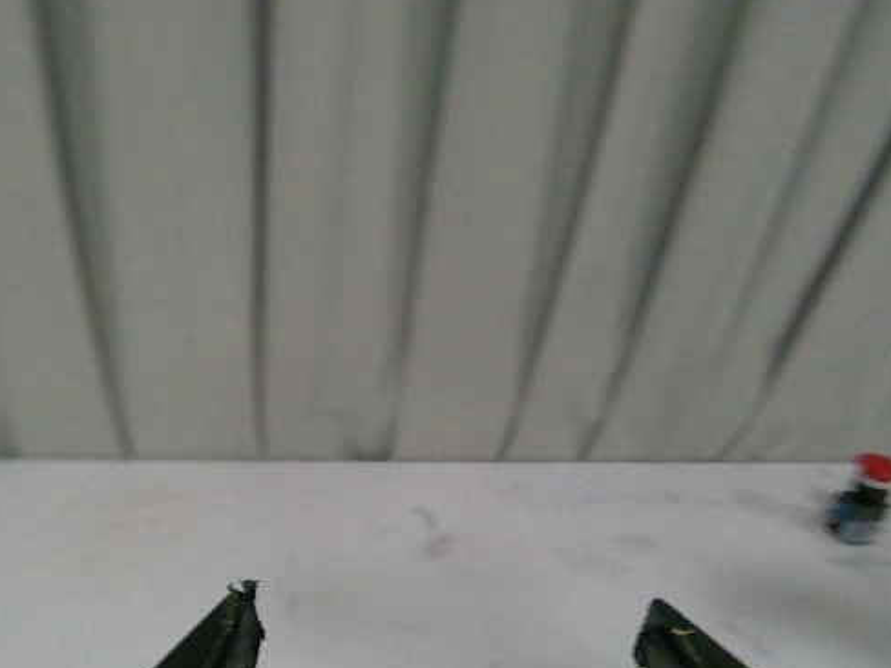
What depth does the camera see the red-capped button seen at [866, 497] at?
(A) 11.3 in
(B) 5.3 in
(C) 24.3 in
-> (C)
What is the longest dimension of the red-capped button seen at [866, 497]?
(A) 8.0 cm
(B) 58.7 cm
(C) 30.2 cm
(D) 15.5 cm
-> (A)
